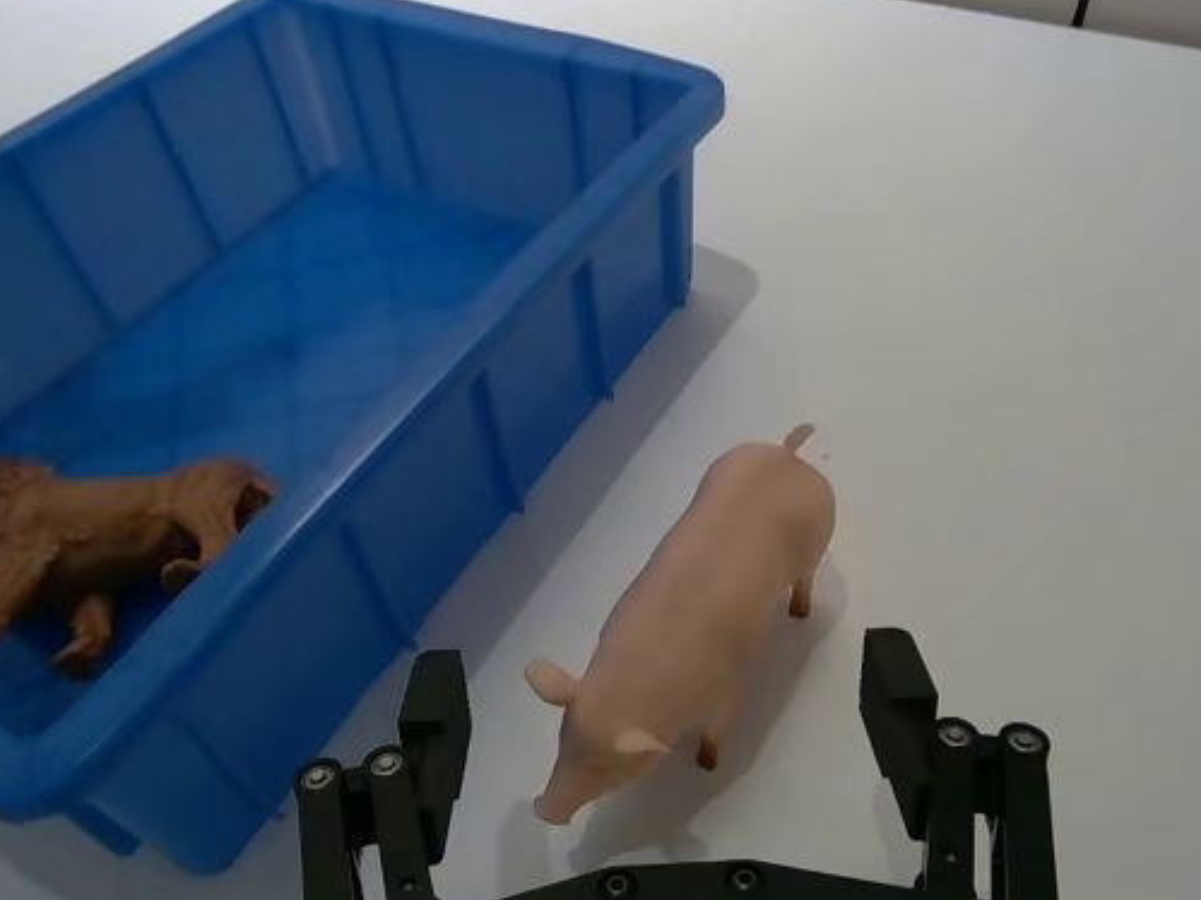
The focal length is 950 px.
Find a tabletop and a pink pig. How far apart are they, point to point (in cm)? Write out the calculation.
Tabletop: pixel (1125, 335), depth: about 29.5 cm
Pink pig: pixel (691, 610), depth: about 18.2 cm
Gap in the image plane: about 15.6 cm
Depth gap = 29.5 - 18.2 = 11.3 cm
Straight-line distance = sqrt(gap in the image plane^2 + depth gap^2) = sqrt(15.6^2 + 11.3^2) = 19.3 cm
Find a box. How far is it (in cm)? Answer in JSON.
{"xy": [470, 30], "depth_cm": 30.0}
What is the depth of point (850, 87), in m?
0.403
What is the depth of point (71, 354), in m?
0.298
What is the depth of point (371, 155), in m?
0.360
